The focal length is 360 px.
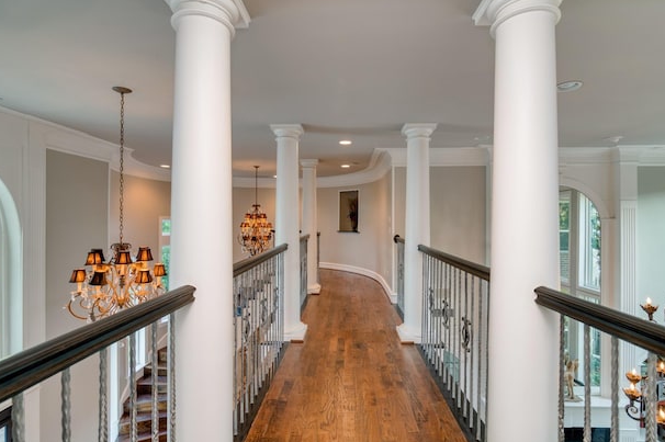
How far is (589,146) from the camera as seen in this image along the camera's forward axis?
5658mm

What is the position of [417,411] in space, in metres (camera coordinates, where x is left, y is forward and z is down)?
(-0.56, 2.38, 1.27)

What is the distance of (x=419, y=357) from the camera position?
3.37 metres

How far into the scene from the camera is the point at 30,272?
13.3ft

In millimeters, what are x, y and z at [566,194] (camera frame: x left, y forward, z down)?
(-5196, 7957, -581)

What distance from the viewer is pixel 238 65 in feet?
8.15

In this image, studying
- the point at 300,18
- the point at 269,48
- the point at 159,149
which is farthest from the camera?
the point at 159,149

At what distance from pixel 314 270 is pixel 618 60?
4.92 metres

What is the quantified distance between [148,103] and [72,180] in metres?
2.37

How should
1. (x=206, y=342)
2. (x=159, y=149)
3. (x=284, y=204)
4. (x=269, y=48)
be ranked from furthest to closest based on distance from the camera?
(x=159, y=149) → (x=284, y=204) → (x=269, y=48) → (x=206, y=342)

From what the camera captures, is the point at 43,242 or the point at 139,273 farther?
the point at 43,242

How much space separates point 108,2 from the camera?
1.78 m

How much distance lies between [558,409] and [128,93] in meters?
3.65

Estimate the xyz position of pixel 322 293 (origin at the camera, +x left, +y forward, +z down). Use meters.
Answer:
(0.18, 6.23, 1.25)

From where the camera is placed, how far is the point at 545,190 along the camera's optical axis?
1417 mm

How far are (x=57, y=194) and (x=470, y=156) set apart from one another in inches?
236

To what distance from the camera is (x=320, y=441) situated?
2079mm

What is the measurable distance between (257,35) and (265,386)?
92.5 inches

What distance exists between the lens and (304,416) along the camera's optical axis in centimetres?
234

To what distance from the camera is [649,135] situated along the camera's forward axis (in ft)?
15.8

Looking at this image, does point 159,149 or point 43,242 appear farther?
point 159,149

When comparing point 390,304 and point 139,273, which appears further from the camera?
point 390,304

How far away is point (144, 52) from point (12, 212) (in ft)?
9.51
